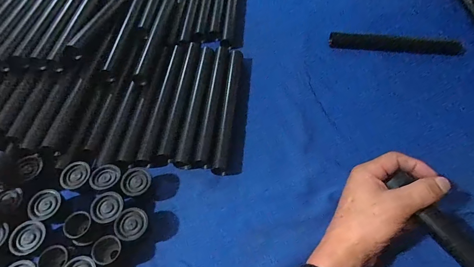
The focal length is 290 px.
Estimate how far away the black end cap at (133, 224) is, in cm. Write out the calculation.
Edges: (113, 224), (148, 223)
Physical span ≈ 4.0 cm
Span in the image = √((148 - 113)² + (224 - 223)²) = 35 px
Depth = focal length × physical span / span in the image = 290 × 4.0 / 35 = 33.1 cm
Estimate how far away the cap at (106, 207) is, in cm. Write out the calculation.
Edges: (90, 207), (123, 207)
Physical span ≈ 3.9 cm
Span in the image = 123 - 90 = 33 px
Depth = focal length × physical span / span in the image = 290 × 3.9 / 33 = 34.3 cm
